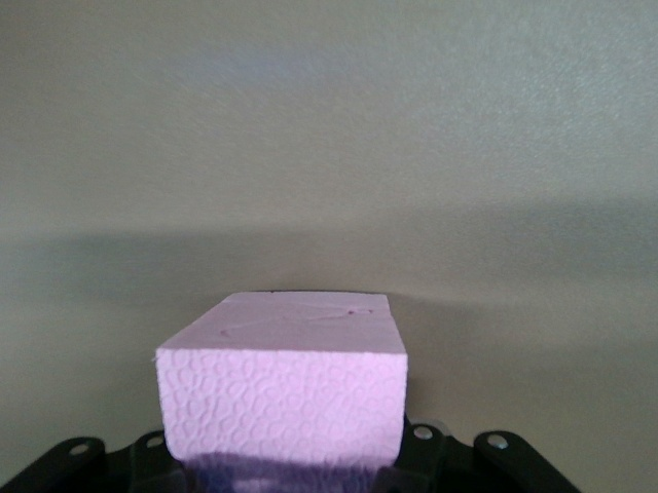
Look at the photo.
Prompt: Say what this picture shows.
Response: The picture shows a light pink block between black gripper fingers, against a plain grey-beige surface.

Prompt: The point at (471, 411) and the point at (567, 104): which is further from the camera?
Response: The point at (471, 411)

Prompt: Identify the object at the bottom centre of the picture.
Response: It is a pale pink block with a dimpled front face.

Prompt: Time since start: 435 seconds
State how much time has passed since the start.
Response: 435 seconds

Prompt: Tell me how far into the scene the point at (288, 192) sits, measured from the camera.
Response: 15.9cm

Prompt: In this image, which is closer: the pink block at (283, 390) or the point at (36, 203)?
Response: The pink block at (283, 390)

Prompt: What's the distance from my viewpoint to the point at (319, 313)?
Response: 13.3cm

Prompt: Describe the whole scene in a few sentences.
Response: A pale pink block with a bumpy, textured front face sits between the black fingers of a gripper at the bottom of the view. Behind it is a plain grey-beige surface with a soft band of shadow running across it.

